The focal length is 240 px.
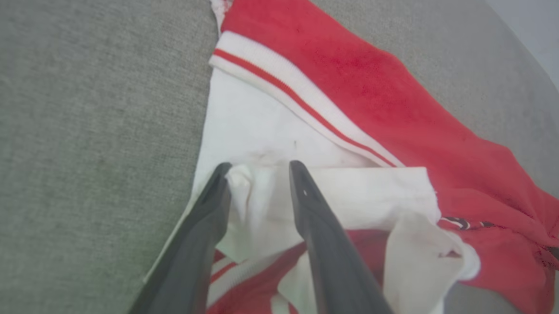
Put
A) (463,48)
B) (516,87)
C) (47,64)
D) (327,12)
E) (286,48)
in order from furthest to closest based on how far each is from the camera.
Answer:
(516,87), (463,48), (327,12), (286,48), (47,64)

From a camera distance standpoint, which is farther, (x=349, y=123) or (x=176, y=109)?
(x=349, y=123)

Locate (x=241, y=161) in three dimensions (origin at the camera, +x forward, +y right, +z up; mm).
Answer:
(119, -19, -2)

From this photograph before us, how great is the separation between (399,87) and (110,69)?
0.561ft

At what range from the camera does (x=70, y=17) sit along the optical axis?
0.300ft

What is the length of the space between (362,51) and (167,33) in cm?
11.6

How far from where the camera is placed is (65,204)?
3.45 inches

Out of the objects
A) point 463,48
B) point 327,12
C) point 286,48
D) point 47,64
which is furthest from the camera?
point 463,48

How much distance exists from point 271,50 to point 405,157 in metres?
0.115

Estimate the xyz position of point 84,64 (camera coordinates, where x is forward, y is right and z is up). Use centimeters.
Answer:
(9.2, -8.1, 3.9)

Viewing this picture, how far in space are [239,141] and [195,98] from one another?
3.0 centimetres

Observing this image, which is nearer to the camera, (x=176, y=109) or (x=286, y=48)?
(x=176, y=109)

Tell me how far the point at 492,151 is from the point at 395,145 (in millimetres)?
121

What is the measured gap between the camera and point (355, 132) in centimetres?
15.0

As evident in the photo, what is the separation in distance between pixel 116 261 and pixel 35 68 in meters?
0.084

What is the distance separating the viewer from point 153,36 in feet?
0.346

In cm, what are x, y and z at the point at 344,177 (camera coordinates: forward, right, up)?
(13.0, 3.5, -1.1)

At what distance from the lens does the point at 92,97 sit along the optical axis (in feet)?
0.305

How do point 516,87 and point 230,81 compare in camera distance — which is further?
point 516,87

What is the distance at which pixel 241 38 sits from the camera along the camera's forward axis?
0.122 metres

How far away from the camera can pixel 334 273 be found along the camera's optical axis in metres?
0.064

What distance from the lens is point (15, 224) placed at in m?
0.080

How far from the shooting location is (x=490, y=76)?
0.827ft
